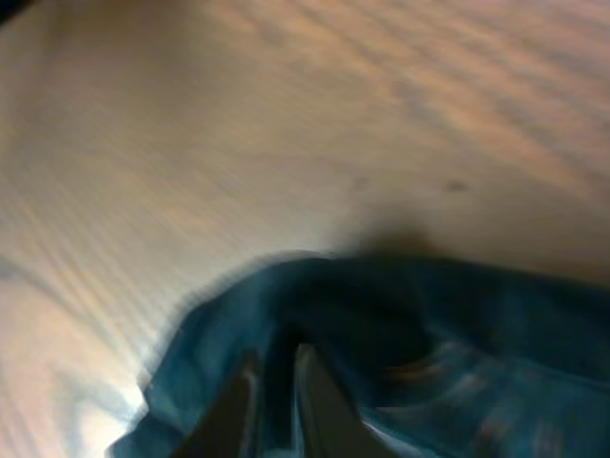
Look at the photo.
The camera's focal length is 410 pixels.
Query: What's the depth of pixel (270, 218) in this frame?
Result: Maybe 194 mm.
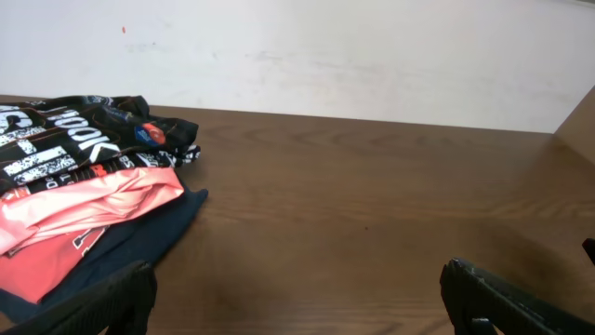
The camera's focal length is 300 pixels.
Query: What's the depth of pixel (278, 209) in this frame?
Result: Maybe 532 mm.
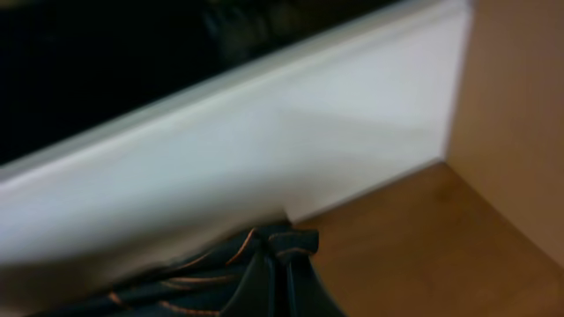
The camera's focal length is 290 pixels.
Query: What's the depth of pixel (426, 104) in this frame?
Result: Maybe 552 mm.
